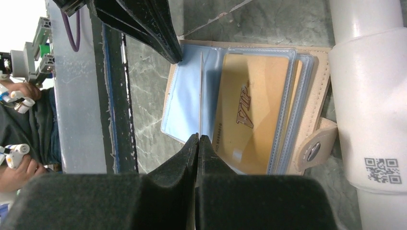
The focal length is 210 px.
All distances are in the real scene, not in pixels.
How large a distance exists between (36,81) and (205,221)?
111.8 cm

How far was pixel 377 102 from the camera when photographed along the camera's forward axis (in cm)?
8.5

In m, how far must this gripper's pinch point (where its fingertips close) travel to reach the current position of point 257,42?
0.085

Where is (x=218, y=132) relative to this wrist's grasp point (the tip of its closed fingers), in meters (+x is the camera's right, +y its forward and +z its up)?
(0.015, 0.022, 0.004)

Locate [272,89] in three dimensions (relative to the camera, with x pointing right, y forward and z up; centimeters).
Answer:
(4.2, 13.6, 1.6)

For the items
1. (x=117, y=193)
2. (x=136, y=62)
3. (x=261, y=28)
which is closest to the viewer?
(x=117, y=193)

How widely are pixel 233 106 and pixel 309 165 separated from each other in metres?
0.073

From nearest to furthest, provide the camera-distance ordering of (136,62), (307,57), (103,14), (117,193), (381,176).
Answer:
(117,193) < (381,176) < (307,57) < (103,14) < (136,62)

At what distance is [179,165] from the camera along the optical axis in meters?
0.090

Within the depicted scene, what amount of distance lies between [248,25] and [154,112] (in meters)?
0.159

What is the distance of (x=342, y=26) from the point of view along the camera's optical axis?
3.81 inches

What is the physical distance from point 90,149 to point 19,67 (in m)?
0.686

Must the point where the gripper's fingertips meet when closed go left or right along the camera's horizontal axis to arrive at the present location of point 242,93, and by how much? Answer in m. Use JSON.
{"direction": "right", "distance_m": 0.032}

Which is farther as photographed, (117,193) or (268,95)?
(268,95)

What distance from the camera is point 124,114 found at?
1.072 ft

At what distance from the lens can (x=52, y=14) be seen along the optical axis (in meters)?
0.647

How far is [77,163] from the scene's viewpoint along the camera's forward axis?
21.82 inches

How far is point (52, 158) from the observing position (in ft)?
3.021

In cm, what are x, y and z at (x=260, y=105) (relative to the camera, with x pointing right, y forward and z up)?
(3.6, 14.3, 0.6)

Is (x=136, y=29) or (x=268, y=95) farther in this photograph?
(x=136, y=29)

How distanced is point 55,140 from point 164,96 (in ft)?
3.076

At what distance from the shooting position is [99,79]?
38.6cm

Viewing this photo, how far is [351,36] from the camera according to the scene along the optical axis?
9.3cm

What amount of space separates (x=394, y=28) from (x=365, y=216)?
0.084 m

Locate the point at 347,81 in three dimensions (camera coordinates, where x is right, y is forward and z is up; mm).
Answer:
(64, 94, 15)

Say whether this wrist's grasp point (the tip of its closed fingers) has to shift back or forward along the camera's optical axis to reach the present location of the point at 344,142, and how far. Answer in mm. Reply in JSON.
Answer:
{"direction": "back", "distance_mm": 51}

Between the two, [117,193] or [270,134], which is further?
[270,134]
